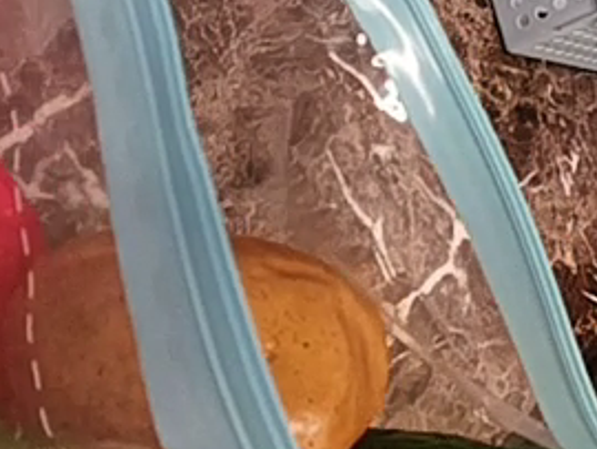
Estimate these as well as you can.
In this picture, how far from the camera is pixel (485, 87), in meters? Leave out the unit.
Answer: 0.459
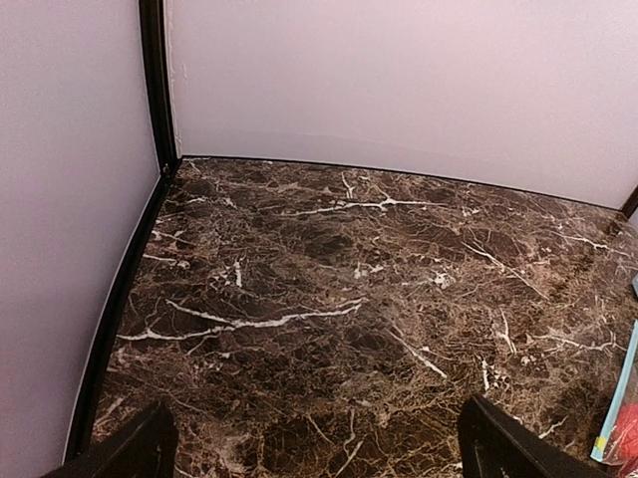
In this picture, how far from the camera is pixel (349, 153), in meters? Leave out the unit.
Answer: 0.609
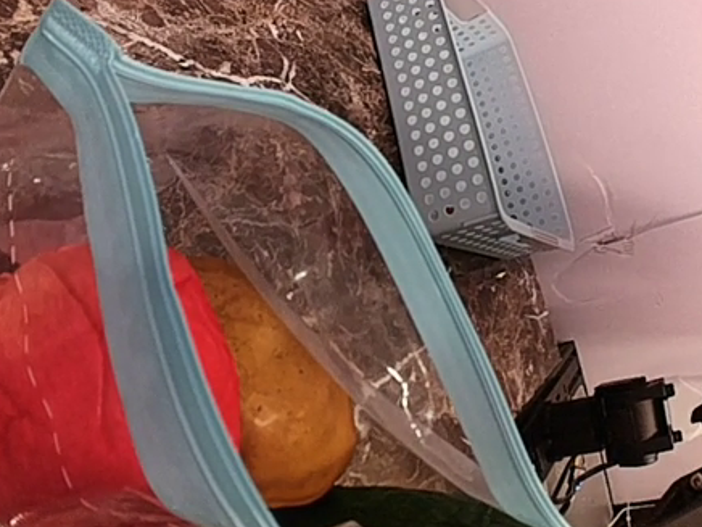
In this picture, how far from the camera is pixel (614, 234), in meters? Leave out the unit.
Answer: 0.694
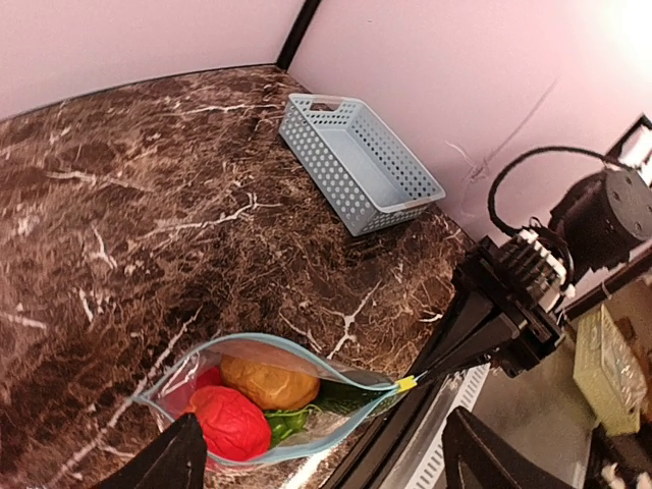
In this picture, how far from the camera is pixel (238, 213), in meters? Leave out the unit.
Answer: 0.497
